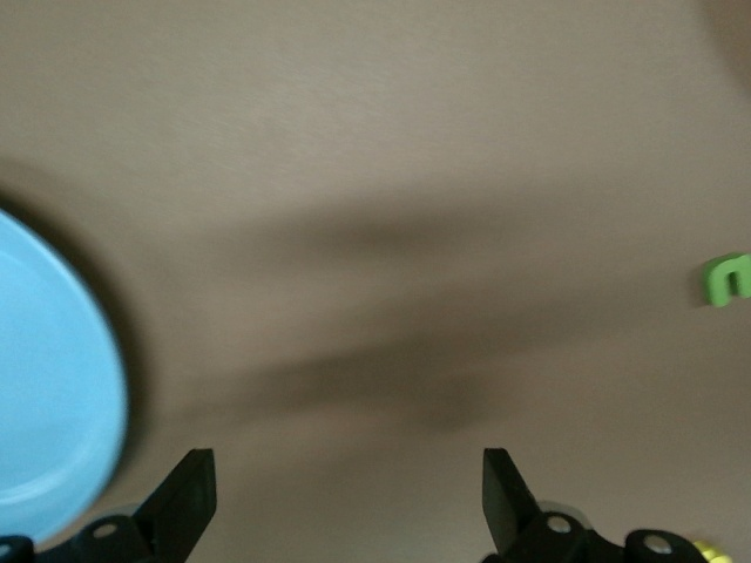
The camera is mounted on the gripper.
1. Is the blue plate at column 63, row 398 or the green arch letter at column 729, row 272 nearer my end effector? Answer in a sentence.
Among the blue plate at column 63, row 398 and the green arch letter at column 729, row 272, the end effector's fingertips are closer to the blue plate.
